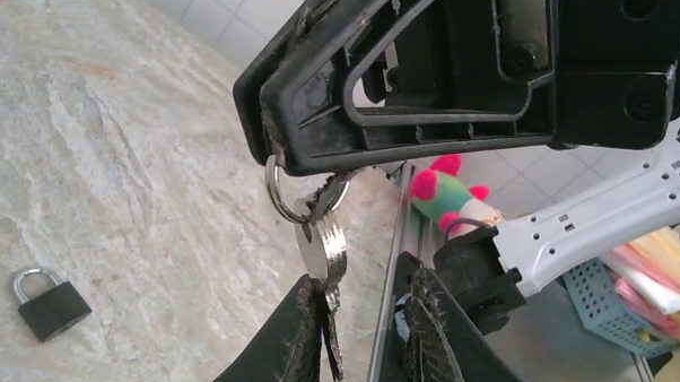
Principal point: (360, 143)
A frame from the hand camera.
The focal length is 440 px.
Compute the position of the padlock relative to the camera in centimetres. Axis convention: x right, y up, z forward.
(-20.4, -11.1, 29.6)
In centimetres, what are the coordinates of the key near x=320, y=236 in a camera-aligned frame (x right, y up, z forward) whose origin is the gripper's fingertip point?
(-0.8, 1.6, -1.6)
